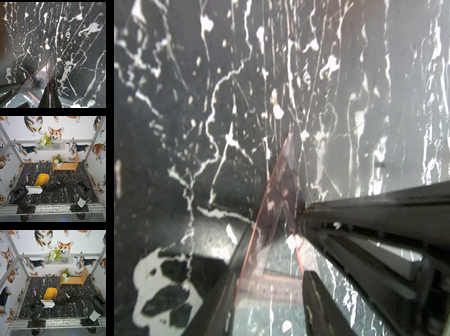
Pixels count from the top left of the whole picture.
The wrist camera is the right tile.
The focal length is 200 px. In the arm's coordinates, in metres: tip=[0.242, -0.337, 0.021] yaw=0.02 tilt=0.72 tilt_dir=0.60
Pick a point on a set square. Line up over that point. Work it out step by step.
Set square: at (275, 193)
Spot straight below the gripper: (257, 269)
Offset right in the picture ≈ 0.013 m
Offset up in the picture ≈ 0.037 m
Picture right, in the arm's axes = (cos(yaw), sin(yaw)) = (cos(0.02), sin(0.02)) = (1.000, 0.020)
Picture up, in the arm's axes = (-sin(yaw), cos(yaw)) = (-0.020, 1.000)
Move = offset right * picture right + offset up * picture up = 0.013 * (1.000, 0.020) + 0.037 * (-0.020, 1.000) = (0.012, 0.037) m
Goal = tip + move = (0.242, -0.337) + (0.012, 0.037) = (0.254, -0.300) m
Length of the move = sqrt(0.012^2 + 0.037^2) = 0.039 m
Lined up to begin with (within 0.02 m)? 0.039 >= 0.02, so no
